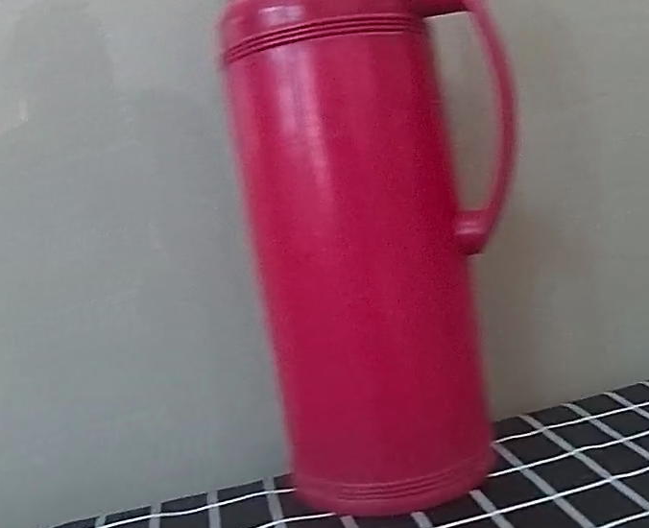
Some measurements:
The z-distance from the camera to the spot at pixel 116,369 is 48.1 cm.
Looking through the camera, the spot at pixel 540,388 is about 54.1 cm away.
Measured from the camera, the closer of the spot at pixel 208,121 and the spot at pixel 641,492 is the spot at pixel 641,492.
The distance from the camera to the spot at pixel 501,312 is 53.1 cm.
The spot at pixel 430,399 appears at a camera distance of 40.0 cm.
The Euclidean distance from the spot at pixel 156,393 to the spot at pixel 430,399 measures 19.9 cm.
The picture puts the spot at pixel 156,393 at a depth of 48.7 cm.
